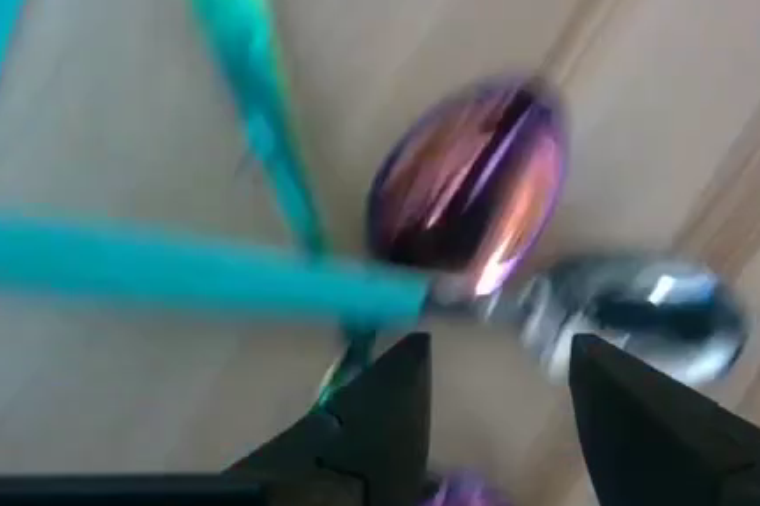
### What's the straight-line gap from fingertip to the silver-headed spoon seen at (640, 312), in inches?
2.4 inches.

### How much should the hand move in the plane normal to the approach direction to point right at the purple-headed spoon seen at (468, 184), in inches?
Left: 0.2 inches, up: 1.0 inches.

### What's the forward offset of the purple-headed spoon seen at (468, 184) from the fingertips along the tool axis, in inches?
1.7 inches.

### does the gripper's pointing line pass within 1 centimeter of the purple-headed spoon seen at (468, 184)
No.

